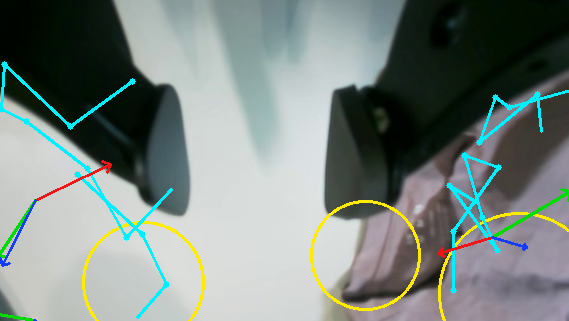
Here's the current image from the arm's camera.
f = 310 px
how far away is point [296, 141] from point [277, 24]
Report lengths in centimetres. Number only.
6.9
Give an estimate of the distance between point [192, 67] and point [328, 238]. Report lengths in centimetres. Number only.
14.1
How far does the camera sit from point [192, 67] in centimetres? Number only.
17.0
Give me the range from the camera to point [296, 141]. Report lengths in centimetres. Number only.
19.6
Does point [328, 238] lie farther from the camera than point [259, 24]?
yes
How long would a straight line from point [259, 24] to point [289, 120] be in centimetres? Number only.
5.7
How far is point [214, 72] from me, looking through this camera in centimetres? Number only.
17.4
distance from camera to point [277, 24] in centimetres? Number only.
18.0
